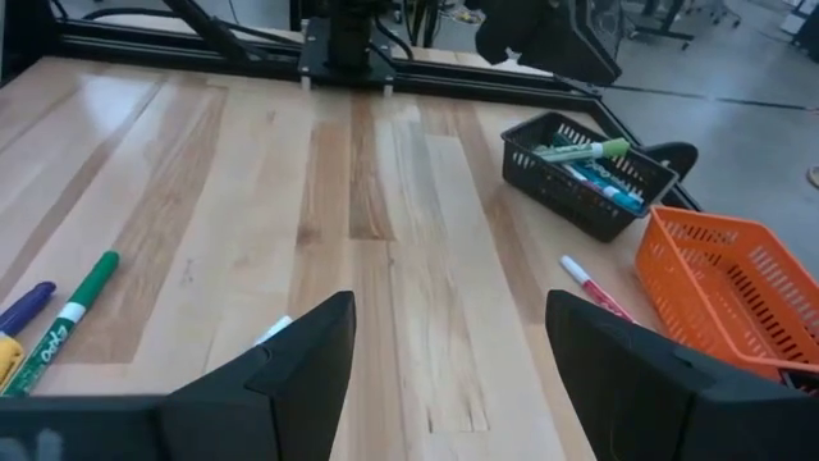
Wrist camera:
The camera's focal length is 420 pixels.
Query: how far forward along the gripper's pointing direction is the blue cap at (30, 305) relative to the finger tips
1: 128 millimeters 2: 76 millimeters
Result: 1
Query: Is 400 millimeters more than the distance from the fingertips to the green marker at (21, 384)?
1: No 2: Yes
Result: 2
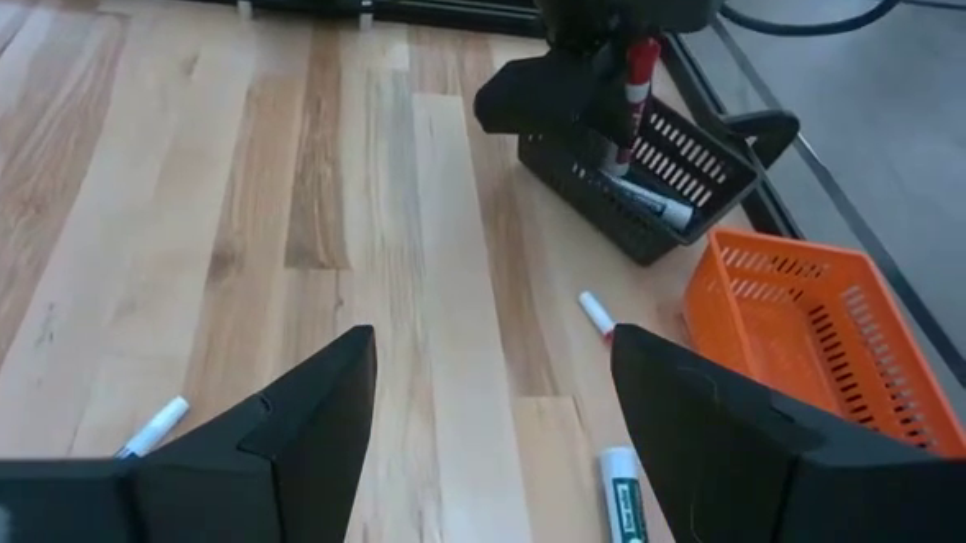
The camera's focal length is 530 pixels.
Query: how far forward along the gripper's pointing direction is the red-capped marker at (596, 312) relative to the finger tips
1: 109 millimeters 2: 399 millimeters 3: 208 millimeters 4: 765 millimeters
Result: 3
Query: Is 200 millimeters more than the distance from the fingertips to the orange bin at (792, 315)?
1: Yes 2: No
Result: 2
